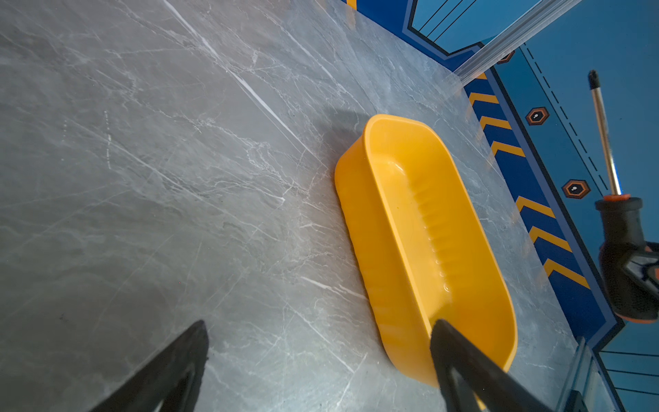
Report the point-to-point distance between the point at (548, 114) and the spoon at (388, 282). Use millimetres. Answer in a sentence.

I'd need a view that shows the spoon, and this one doesn't.

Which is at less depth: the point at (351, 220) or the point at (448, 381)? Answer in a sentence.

In this photo, of the point at (351, 220) and the point at (448, 381), the one closer to the camera is the point at (448, 381).

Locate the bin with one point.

(427, 220)

